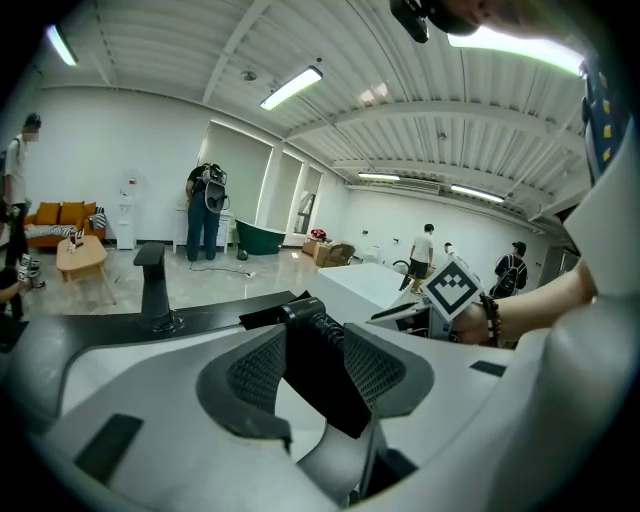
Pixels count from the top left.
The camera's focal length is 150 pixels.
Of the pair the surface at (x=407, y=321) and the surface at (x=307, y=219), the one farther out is the surface at (x=307, y=219).
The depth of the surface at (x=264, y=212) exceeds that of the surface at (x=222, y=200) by 1.68 m.
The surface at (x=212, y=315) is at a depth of 0.33 m.
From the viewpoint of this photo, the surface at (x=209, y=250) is 2.17 m away.
